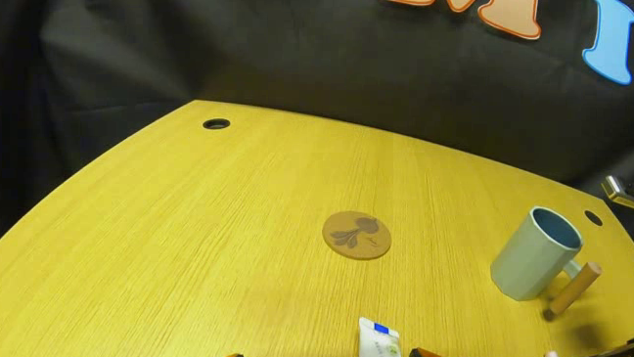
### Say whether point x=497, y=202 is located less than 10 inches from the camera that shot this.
nope

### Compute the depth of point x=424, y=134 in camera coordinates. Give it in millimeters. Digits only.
676

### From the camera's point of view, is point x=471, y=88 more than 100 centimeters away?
nope

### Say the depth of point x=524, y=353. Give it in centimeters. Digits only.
21.5

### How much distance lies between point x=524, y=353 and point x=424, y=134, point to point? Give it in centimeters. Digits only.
55.5

